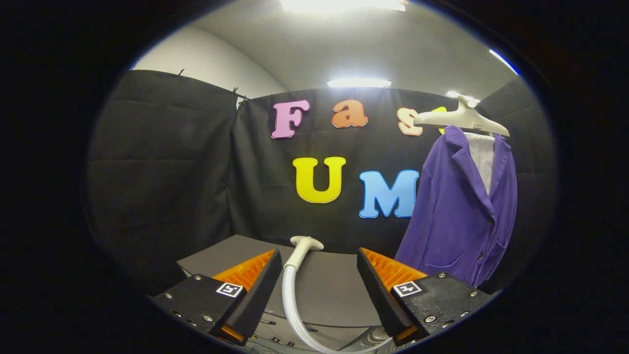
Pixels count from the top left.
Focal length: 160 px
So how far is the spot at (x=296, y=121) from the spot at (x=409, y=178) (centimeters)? Approximately 79.9 cm.
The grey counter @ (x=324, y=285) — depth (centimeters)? Approximately 30.2 cm.
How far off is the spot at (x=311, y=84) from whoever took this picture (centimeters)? Approximately 226.5 cm.
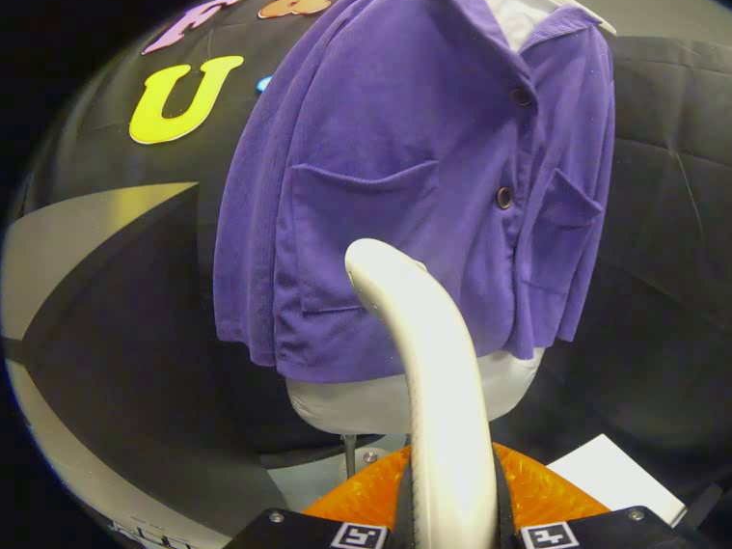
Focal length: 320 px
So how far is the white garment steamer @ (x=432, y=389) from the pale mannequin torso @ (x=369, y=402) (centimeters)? Approximately 22.7 cm.
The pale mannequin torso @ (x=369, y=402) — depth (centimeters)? Approximately 31.0 cm.
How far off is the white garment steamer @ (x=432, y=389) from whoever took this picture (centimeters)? Approximately 10.9 cm.
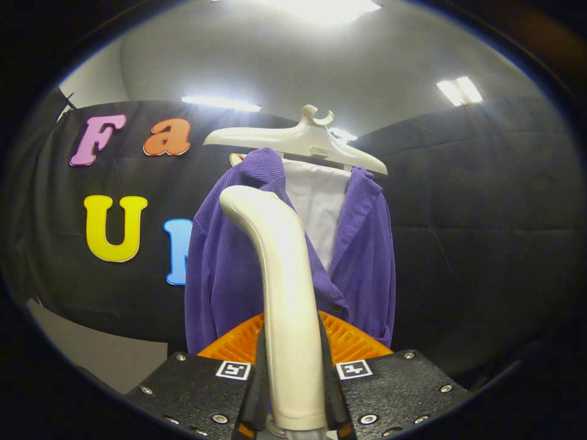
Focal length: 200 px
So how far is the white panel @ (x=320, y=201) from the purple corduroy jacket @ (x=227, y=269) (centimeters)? Approximately 18.7 cm.
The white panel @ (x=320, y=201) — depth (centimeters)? Approximately 32.5 cm.
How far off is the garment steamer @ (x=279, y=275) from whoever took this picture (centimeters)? Approximately 11.7 cm.
